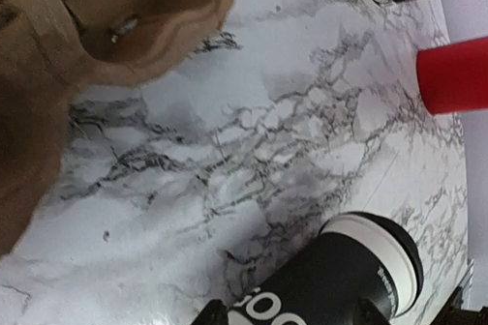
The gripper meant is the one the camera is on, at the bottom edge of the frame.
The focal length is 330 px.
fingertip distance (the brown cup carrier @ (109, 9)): 0.166m.
